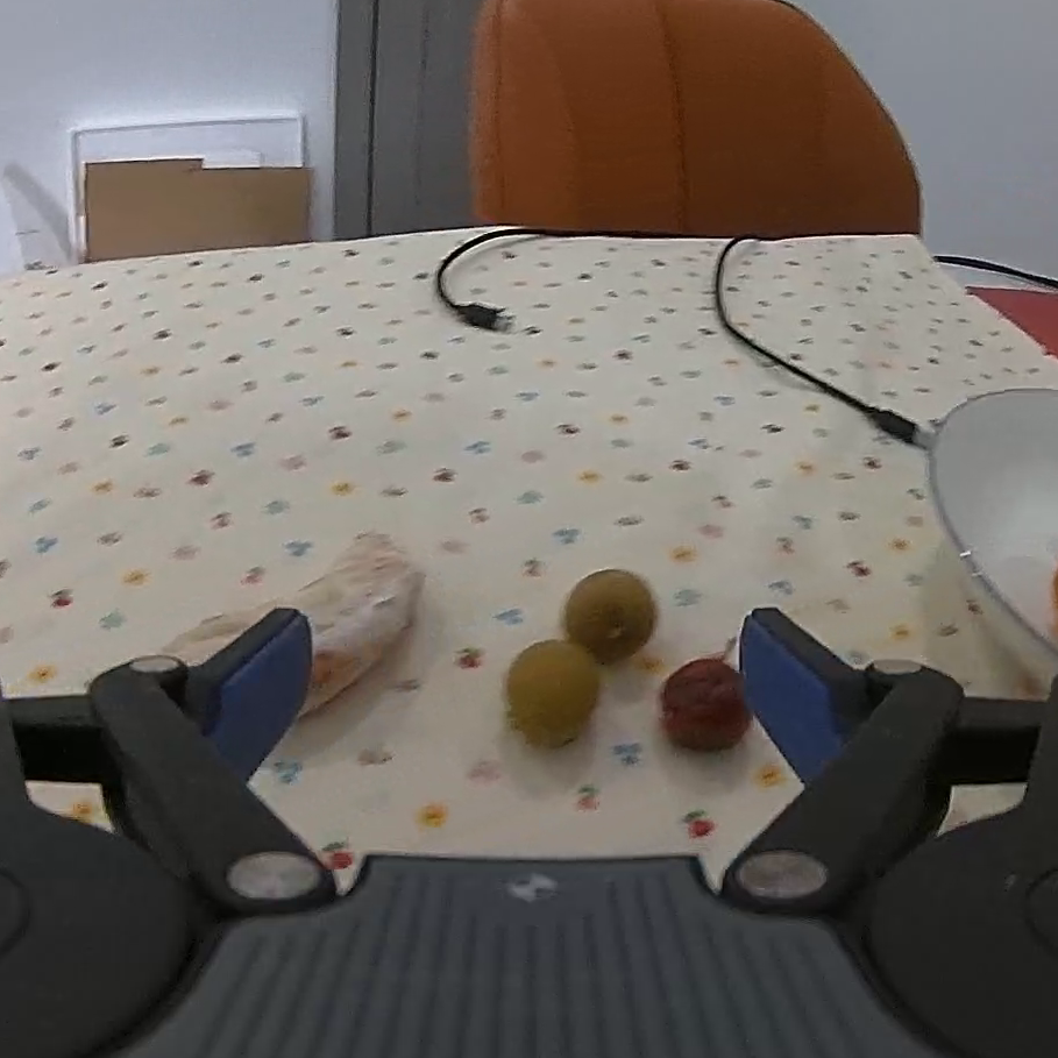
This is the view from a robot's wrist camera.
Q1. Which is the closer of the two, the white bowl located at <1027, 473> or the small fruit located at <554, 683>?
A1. The small fruit is nearer.

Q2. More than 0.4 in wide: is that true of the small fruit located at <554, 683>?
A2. Yes.

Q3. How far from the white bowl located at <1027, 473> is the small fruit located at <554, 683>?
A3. Around 9.0 in.

